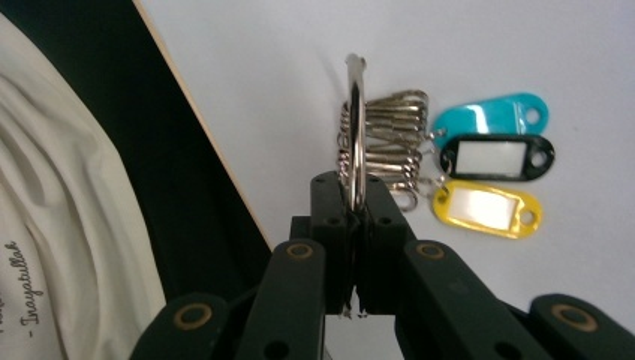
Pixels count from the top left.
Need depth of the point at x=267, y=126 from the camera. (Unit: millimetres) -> The camera is 171mm from the point at x=267, y=126.
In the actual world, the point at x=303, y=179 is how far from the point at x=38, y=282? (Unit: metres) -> 0.231m
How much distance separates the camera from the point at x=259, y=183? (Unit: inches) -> It's about 7.0in away.
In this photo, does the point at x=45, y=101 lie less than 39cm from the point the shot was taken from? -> yes
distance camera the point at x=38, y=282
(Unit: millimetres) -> Approximately 245mm.
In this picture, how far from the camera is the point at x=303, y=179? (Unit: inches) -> Estimated at 6.7in.
